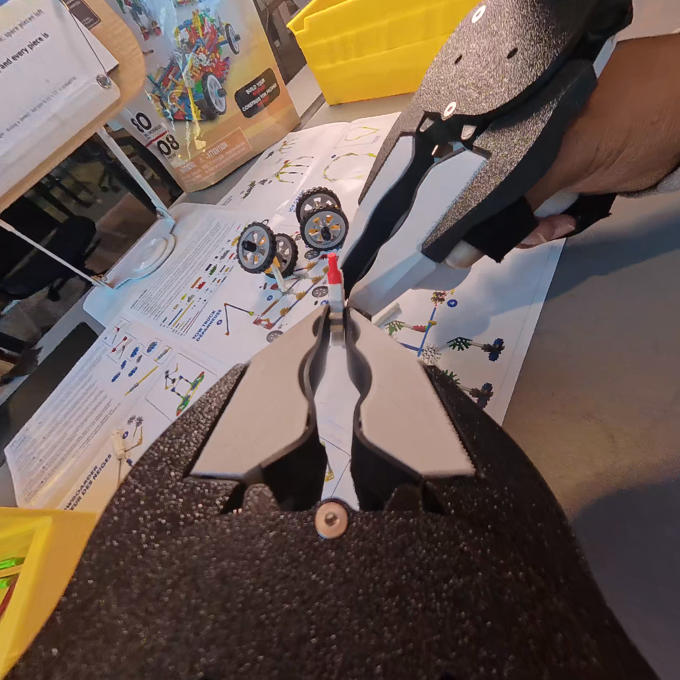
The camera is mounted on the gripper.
From the camera's viewpoint, is the glossy cardboard box seen at (220, 92) closer in than the point at (211, 356)? Write 1 for yes and 0 for no. -> 0
For this image, determine the depth of the point at (674, 56). (Unit: mm) -> Its depth is about 102 mm.
Is the point at (455, 135) in excess of 80 mm from the lens? Write 1 for yes and 0 for no. -> 1
Report the depth difference of the point at (341, 125) with respect to the point at (330, 464). (Unit: mm) -> 223 mm more distance.
